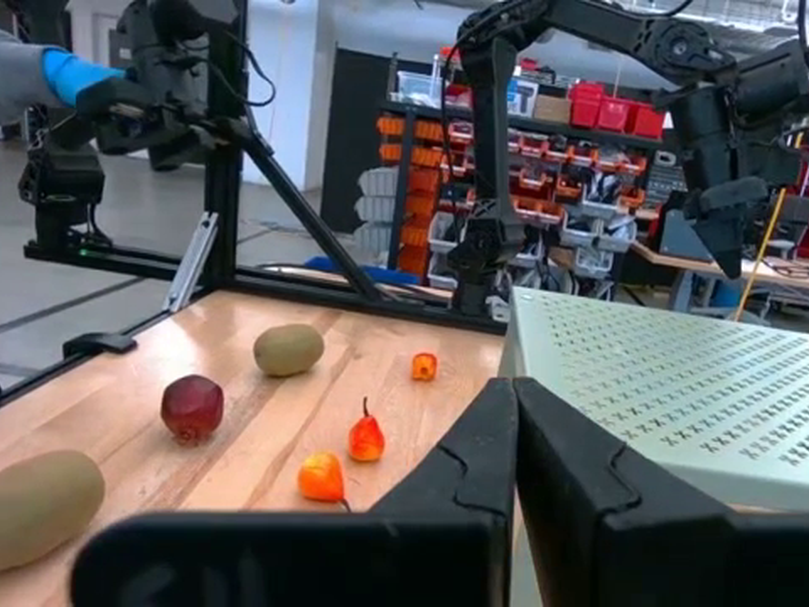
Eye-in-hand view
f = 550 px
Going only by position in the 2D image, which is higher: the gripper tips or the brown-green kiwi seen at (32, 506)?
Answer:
the gripper tips
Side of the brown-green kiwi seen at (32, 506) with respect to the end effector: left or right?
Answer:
left
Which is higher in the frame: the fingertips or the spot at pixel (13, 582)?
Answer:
the fingertips
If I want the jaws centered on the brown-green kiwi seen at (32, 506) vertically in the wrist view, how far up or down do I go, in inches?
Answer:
down: 5.6 inches
